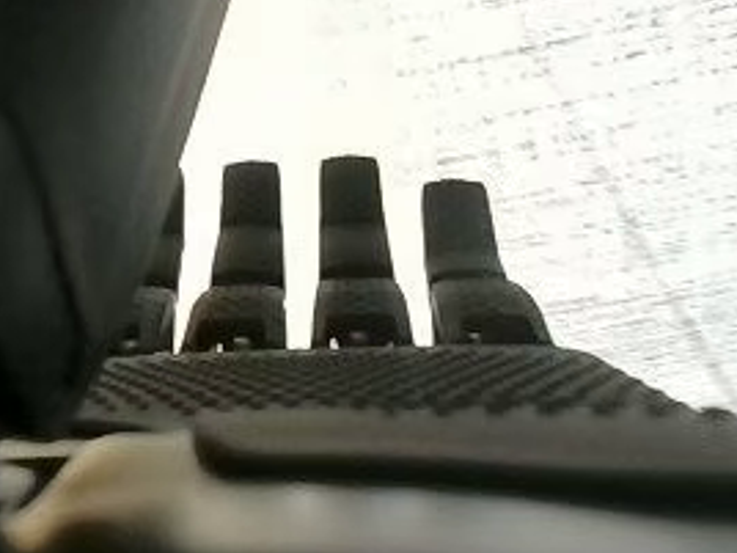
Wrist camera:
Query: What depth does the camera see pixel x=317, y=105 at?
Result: 25 inches.
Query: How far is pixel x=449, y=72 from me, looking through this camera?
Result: 25 inches.
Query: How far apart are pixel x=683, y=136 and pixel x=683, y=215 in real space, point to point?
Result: 3 inches.
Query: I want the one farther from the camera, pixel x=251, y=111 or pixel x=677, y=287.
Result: Pixel x=677, y=287.
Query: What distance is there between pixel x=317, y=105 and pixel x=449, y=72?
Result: 4 inches.
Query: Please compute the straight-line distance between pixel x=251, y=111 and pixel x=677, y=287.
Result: 15 inches.
